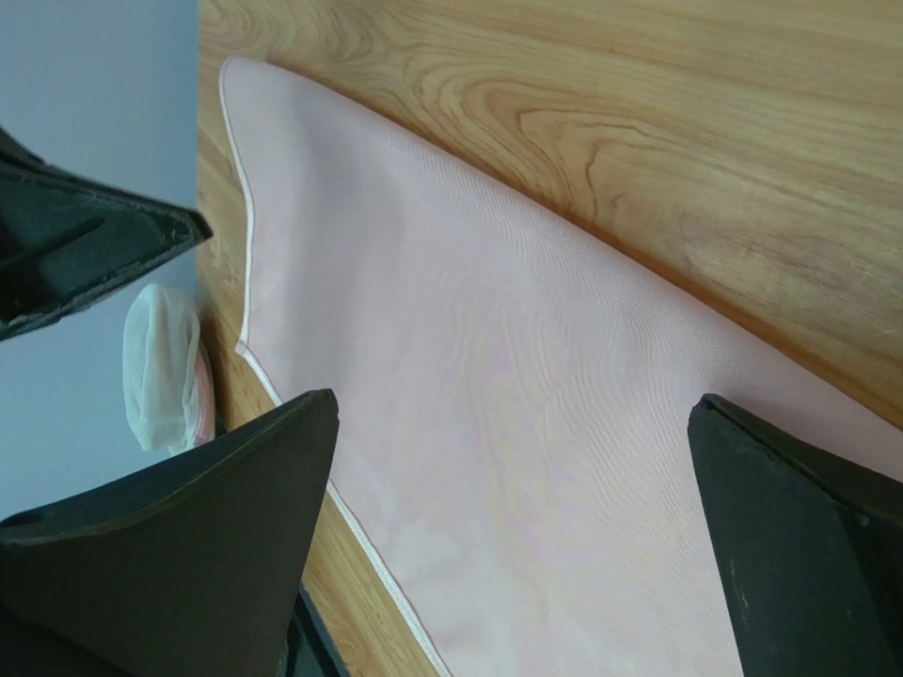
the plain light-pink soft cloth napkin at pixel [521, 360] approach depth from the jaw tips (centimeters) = 5.9
